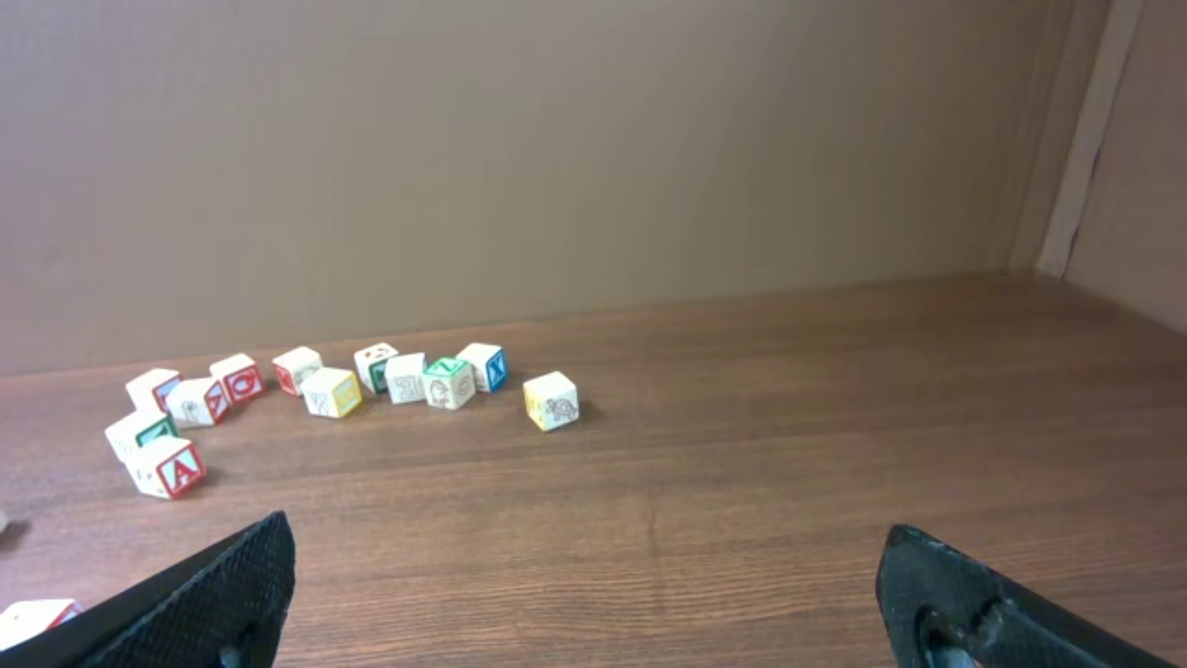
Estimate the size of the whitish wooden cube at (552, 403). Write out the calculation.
Physical size ≈ 3.9 cm
Opposite edges: (543, 377), (561, 426)
Size in the image = √((561 - 543)² + (426 - 377)²) = 52 px
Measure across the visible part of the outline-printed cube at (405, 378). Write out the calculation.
Physical size ≈ 3.9 cm
Opposite edges: (405, 355), (405, 401)
Size in the image = 401 - 355 = 46 px
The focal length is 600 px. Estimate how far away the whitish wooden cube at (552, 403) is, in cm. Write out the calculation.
Distance from the camera = focal length × physical size / size in the image = 600 × 3.9 / 52 = 45.0 cm
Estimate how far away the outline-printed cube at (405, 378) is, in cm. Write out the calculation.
Distance from the camera = focal length × physical size / size in the image = 600 × 3.9 / 46 = 50.9 cm
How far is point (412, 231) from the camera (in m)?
0.590
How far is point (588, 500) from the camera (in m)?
0.379
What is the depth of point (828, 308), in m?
0.604
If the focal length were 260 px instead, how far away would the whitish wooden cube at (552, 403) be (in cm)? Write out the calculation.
Distance from the camera = focal length × physical size / size in the image = 260 × 3.9 / 52 = 19.5 cm
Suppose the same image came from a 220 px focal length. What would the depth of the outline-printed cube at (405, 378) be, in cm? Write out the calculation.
Distance from the camera = focal length × physical size / size in the image = 220 × 3.9 / 46 = 18.7 cm
